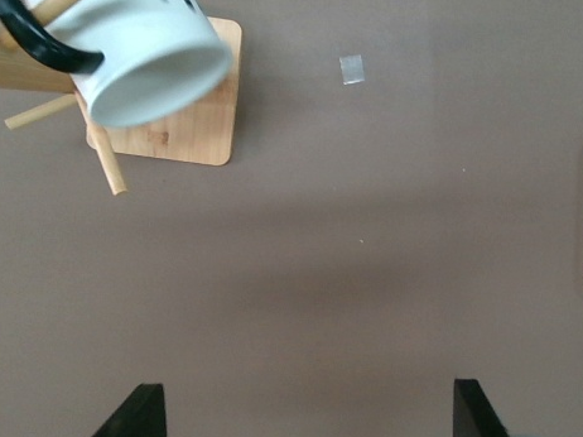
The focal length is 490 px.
Query: Operator question: how far should I jog the arm left/right and up/down to center on the cup in centimetres? Roughly is fine. Digits only. Positive means right and down.
Result: [-10, -14]
Query: Which way, up or down in its own camera frame, should the end effector shift to point directly at the small pale scrap?
Result: up
Query: To get my fingers lined up with the small pale scrap, which way and how far do I move sideways in centimetres? Roughly is fine. Digits only. Positive means right.
Result: 2
Query: how far in front of the tool tip is the small pale scrap, along the approach
In centimetres, please. Roughly is fine. Digits only.
Result: 40
Query: Does the TCP fall short of the cup after 20 cm along its heading? (yes/no)
Result: no
